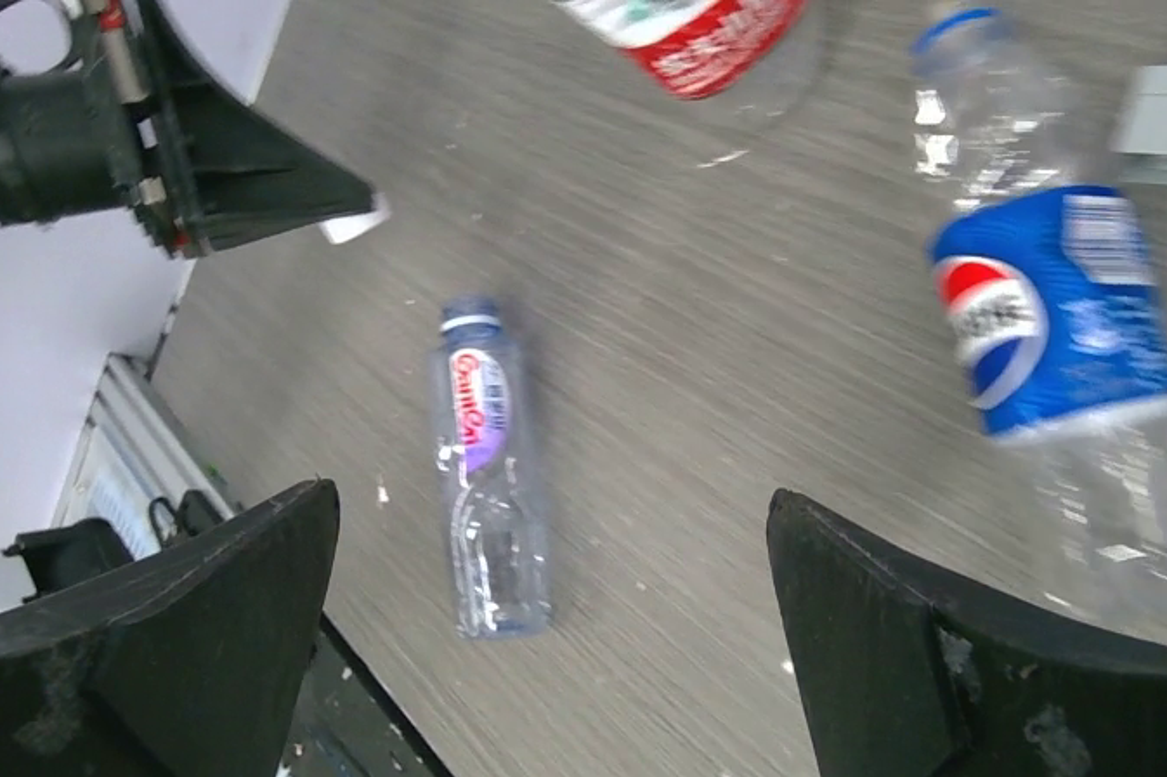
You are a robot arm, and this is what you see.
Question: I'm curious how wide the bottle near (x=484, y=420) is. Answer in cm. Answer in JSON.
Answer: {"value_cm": 5.0}

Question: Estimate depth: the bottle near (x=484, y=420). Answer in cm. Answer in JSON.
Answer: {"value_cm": 38.3}

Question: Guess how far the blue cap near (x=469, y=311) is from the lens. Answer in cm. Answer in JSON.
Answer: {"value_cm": 40.8}

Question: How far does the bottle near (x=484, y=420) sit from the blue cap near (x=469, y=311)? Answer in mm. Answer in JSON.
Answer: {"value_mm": 66}

